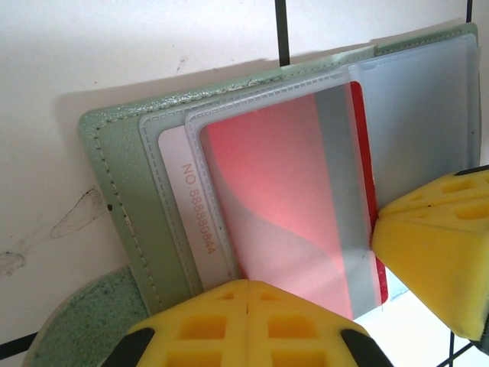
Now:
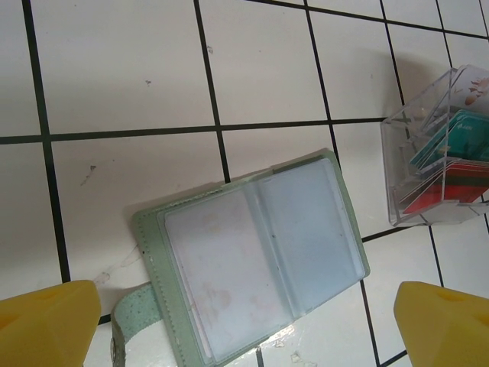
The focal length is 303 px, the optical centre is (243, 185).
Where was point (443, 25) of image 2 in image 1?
out of view
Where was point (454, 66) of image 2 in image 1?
out of view
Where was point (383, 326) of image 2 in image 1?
hidden
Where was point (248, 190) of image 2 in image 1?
[329, 85]
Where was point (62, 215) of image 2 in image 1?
out of view
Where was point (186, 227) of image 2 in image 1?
[205, 153]
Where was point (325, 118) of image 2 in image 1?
out of view
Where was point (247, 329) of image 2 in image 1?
hidden
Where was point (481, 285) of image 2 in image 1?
out of view
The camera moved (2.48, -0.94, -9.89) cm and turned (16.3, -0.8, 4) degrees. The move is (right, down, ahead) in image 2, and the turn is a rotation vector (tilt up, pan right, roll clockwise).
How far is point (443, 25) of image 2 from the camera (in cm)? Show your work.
Match in image 1: out of view, so can't triangulate
Depth by eye ≈ 34.4 cm
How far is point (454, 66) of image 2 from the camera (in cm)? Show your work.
Match in image 1: out of view, so can't triangulate
Depth by eye ≈ 34.2 cm
